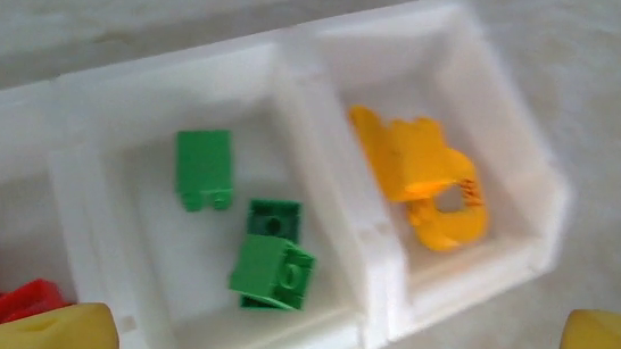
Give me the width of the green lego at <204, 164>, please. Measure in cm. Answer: 3.1
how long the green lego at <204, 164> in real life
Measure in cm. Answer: 4.5
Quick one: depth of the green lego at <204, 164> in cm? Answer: 26.0
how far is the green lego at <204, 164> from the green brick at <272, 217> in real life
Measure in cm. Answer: 5.1
